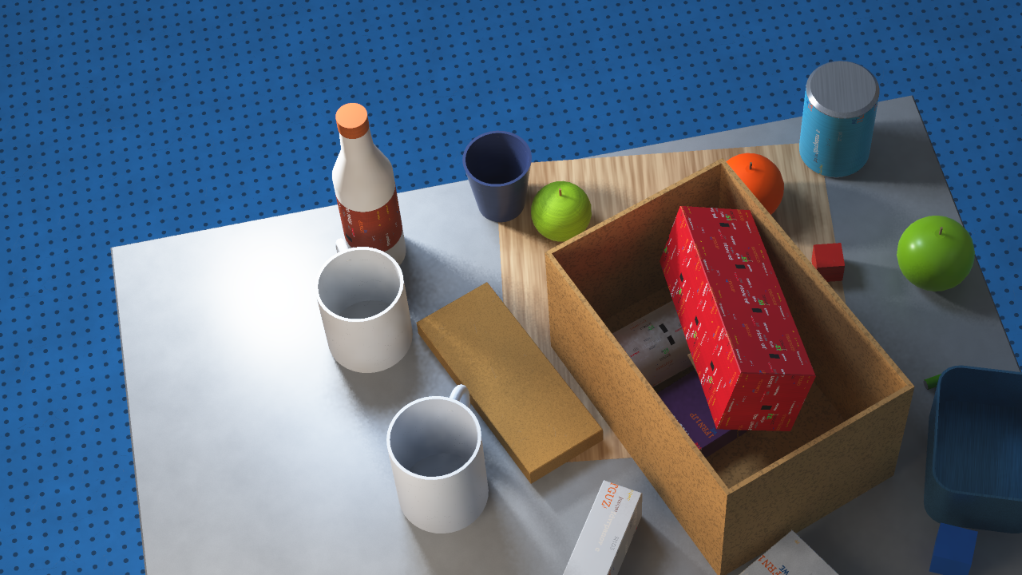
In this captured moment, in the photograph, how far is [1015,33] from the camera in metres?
3.165

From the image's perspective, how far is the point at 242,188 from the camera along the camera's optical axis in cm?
307.8

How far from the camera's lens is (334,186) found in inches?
77.83

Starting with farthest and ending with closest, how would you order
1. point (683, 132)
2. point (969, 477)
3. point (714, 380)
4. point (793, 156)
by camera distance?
point (683, 132), point (793, 156), point (969, 477), point (714, 380)

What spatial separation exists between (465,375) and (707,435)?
9.66 inches

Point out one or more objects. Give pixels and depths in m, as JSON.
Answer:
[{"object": "box", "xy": [510, 382], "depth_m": 1.977}]

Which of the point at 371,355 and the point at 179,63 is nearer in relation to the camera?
the point at 371,355

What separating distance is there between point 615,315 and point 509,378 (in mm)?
135

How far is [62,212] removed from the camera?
3.071 meters

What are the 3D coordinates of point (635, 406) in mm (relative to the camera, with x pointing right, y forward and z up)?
(114, 1858, -110)

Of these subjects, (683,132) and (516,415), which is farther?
(683,132)

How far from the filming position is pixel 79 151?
313.2 cm

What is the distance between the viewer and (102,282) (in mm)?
2997

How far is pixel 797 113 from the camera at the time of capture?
122.14 inches

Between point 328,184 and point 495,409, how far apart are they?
117.5cm

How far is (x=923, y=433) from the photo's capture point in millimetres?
1950

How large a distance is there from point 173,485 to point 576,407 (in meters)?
0.399

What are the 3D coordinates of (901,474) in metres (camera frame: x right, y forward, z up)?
(0.373, 1.927, -0.179)
